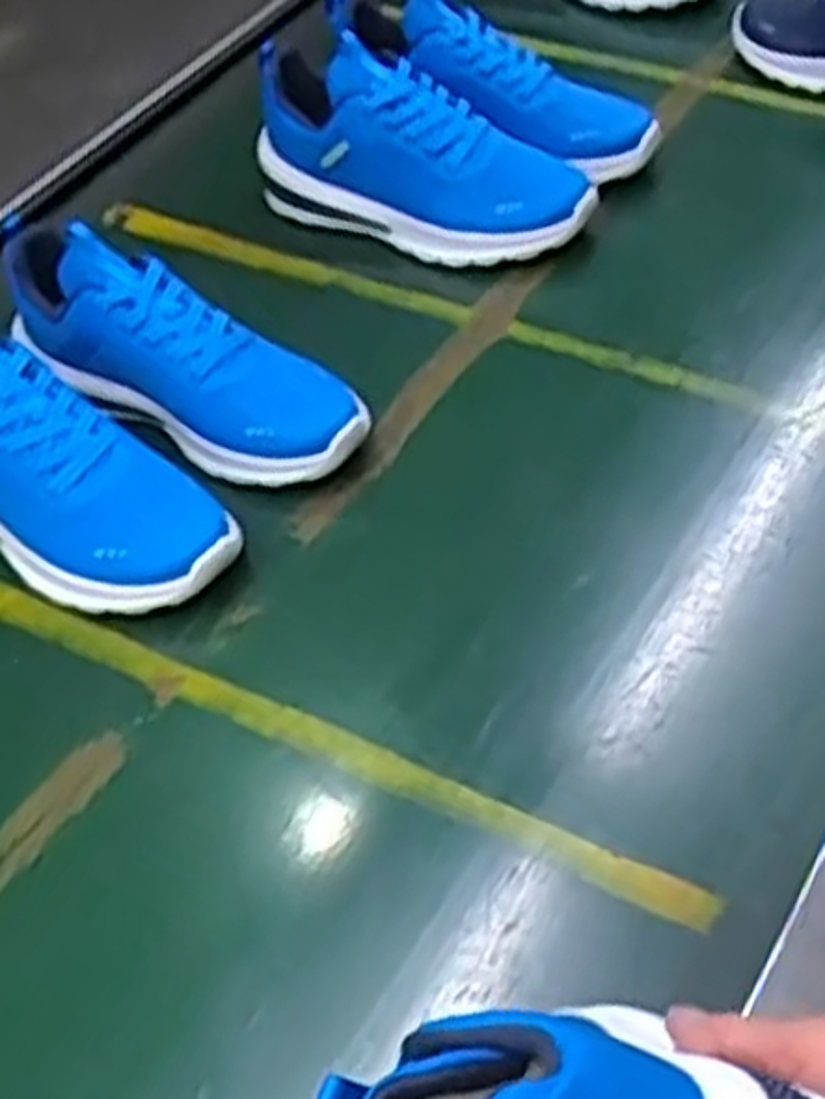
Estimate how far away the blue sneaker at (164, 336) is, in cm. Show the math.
Edges: (3, 247), (340, 467)
Physical size parallel to the image plane ≈ 25.2 cm
Size in pixels = √((340 - 3)² + (467 - 247)²) = 402 px
Focal length ≈ 1340 px
Distance = focal length · physical size / size in pixels = 1340 · 25.2 / 402 = 84.0 cm
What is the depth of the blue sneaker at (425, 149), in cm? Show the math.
Edges: (259, 56), (574, 237)
Physical size parallel to the image plane ≈ 26.5 cm
Size in pixels = √((574 - 259)² + (237 - 56)²) = 363 px
Distance = focal length · physical size / size in pixels = 1340 · 26.5 / 363 = 97.8 cm
